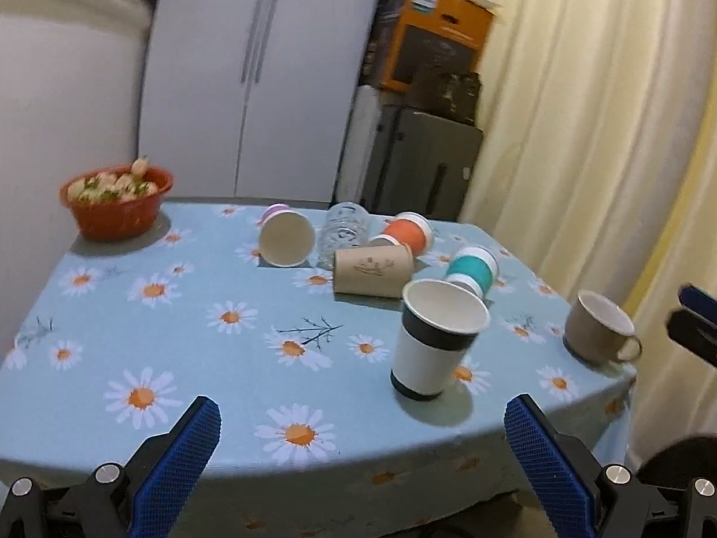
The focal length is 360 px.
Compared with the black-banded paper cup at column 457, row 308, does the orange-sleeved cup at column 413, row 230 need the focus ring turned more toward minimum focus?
No

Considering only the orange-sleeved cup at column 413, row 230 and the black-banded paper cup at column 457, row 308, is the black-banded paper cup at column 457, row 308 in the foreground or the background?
The foreground

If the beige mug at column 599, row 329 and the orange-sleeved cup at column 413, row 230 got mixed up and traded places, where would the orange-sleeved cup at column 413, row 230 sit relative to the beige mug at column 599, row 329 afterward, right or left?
Right

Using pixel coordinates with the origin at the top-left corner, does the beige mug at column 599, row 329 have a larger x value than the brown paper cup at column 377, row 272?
Yes

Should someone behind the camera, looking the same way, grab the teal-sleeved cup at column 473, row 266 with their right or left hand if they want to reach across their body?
Left

